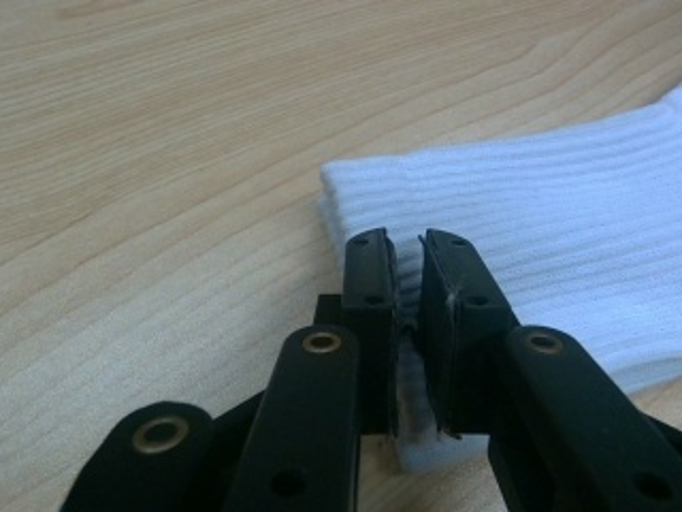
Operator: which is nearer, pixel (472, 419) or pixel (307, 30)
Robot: Pixel (472, 419)
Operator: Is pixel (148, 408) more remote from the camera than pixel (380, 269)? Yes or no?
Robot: No
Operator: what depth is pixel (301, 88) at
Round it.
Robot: 16 cm
